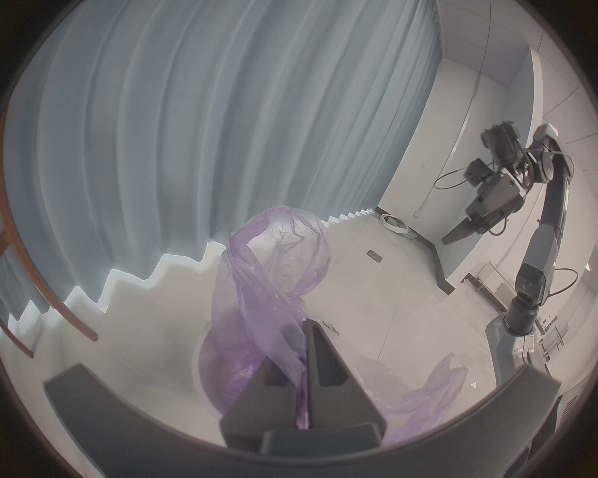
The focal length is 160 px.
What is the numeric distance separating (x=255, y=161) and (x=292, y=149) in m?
0.159

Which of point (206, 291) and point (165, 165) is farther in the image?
point (206, 291)

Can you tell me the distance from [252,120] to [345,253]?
0.824m

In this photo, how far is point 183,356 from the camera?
30.8 cm

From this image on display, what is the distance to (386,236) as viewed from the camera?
4.768 ft

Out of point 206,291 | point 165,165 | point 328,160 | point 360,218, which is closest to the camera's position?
point 165,165

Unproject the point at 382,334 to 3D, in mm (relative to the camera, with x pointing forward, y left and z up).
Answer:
(578, -357, -406)

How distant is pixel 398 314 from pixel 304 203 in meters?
0.780

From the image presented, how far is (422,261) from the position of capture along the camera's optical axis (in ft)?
4.503

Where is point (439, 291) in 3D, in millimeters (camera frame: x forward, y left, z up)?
(1032, -1158, -431)

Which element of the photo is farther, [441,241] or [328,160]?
[441,241]

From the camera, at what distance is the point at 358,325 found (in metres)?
0.581

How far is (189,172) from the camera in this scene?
362 mm

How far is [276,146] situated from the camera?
1.799ft

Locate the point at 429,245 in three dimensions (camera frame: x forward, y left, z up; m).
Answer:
(1.862, -1.819, -0.076)

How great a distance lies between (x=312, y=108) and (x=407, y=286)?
1137 millimetres

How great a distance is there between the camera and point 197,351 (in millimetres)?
175

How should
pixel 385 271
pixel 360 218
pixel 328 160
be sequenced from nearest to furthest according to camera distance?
pixel 328 160 → pixel 385 271 → pixel 360 218

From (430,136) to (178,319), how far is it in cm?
271.7

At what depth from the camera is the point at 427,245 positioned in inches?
73.90

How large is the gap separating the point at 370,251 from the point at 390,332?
61.2cm

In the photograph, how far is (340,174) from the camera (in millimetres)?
944

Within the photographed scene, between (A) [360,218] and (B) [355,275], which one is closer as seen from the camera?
(B) [355,275]
